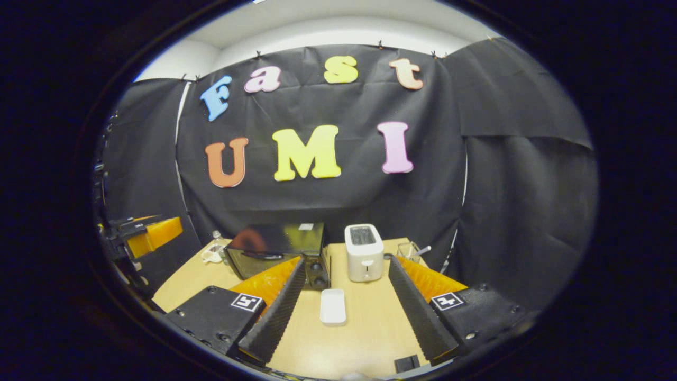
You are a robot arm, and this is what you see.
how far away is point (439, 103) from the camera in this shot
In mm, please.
Approx. 737 millimetres
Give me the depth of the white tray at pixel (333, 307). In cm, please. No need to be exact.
Approx. 41 centimetres
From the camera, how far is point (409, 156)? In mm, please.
Approx. 826 millimetres
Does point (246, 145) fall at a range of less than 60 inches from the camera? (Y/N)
Y
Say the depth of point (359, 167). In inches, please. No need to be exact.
Approx. 33 inches
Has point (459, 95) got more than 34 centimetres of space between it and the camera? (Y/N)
Y
